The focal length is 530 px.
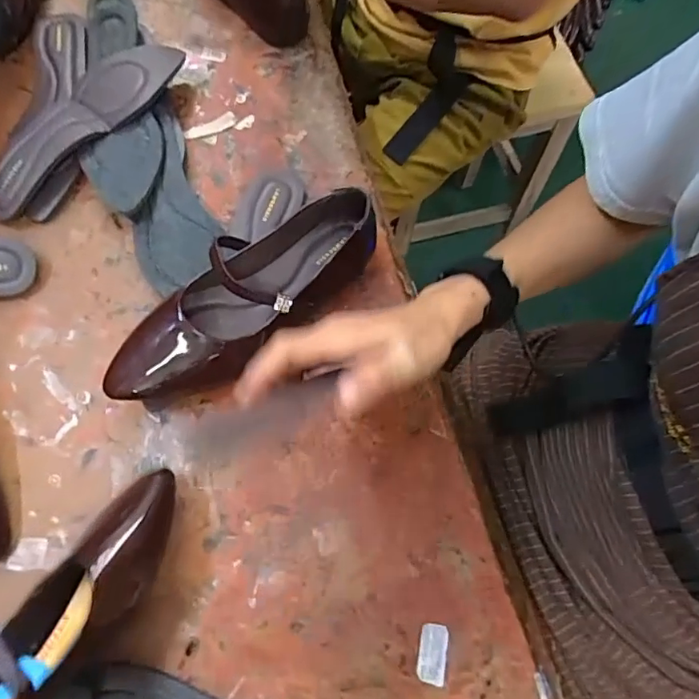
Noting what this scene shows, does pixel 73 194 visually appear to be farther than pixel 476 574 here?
Yes

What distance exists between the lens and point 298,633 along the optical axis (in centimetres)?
40.2

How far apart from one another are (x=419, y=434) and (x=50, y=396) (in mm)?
316

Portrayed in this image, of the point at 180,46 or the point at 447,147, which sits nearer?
the point at 180,46

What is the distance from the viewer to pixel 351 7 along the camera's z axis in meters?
0.69

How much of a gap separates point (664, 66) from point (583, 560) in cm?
38.2

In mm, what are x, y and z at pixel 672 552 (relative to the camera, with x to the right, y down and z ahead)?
(242, 152, 401)

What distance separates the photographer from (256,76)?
1.874 feet

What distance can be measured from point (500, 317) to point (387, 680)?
0.28 m

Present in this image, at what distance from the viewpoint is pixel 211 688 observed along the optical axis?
0.38 meters

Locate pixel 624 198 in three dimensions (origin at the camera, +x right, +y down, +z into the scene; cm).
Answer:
(19.0, -10.4, 36.4)

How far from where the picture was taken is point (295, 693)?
0.39m

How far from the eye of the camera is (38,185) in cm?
50.7

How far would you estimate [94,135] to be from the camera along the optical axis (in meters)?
0.50

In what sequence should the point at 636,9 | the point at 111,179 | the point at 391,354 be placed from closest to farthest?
the point at 391,354 < the point at 111,179 < the point at 636,9

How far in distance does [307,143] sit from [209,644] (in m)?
0.46

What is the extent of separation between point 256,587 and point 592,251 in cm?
36.3

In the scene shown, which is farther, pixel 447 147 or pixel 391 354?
pixel 447 147

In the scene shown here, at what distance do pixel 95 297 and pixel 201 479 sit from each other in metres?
0.20

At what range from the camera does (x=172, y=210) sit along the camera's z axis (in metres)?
0.49

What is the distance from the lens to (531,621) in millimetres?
430

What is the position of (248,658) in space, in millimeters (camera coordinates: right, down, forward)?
(-75, 228, 393)

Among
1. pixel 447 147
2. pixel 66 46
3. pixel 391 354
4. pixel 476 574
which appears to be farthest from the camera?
pixel 447 147
